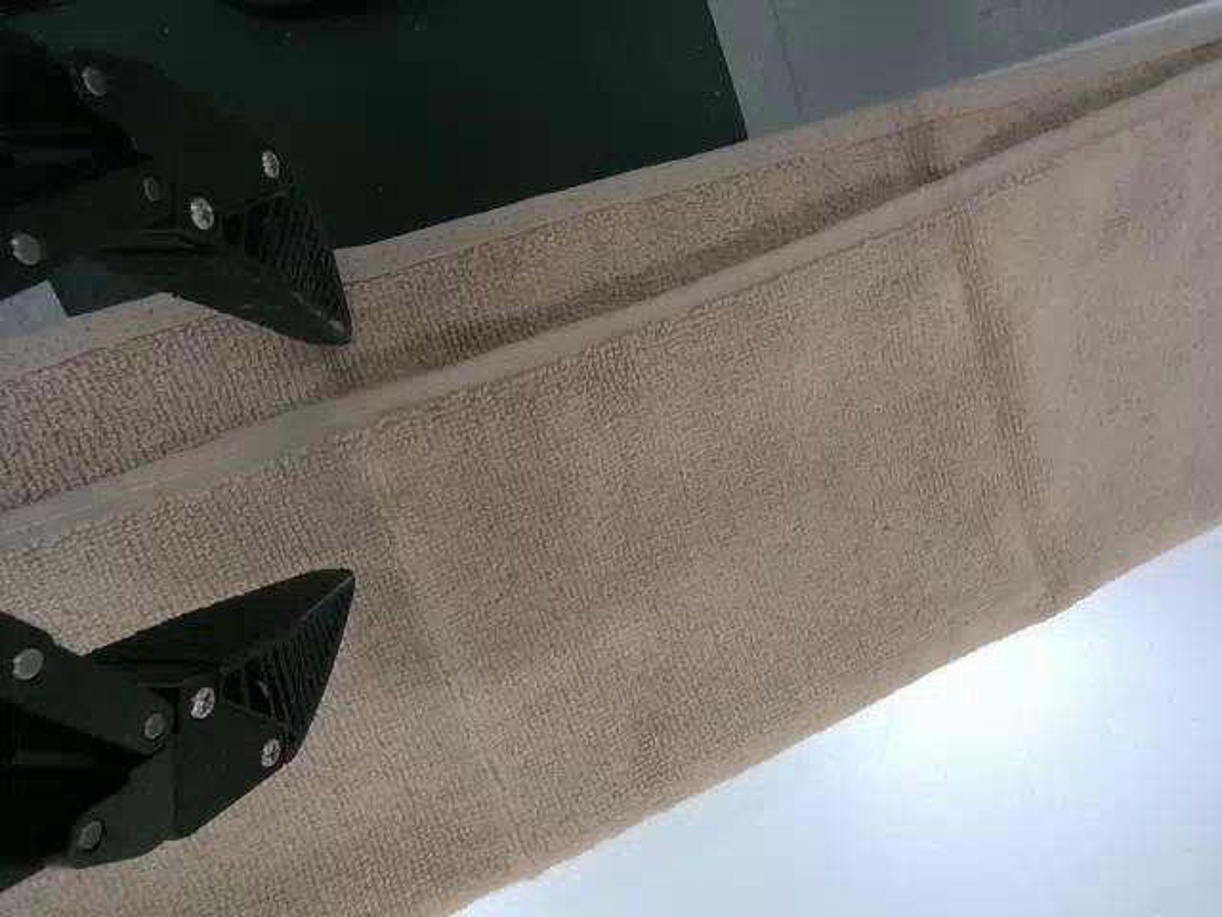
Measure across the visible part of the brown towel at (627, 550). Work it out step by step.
Physical size ≈ 18.3 cm
Endpoints: (536, 203), (690, 791)
Size in pixels = √((690 − 536)² + (791 − 203)²) = 608 px
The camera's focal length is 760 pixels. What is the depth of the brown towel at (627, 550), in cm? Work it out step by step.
Distance = focal length × physical size / size in pixels = 760 × 18.3 / 608 = 22.9 cm
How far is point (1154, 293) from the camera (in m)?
0.261
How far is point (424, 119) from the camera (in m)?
0.623
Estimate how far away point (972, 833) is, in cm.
28.3
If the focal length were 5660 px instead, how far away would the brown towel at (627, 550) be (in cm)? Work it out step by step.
Distance = focal length × physical size / size in pixels = 5660 × 18.3 / 608 = 170.4 cm
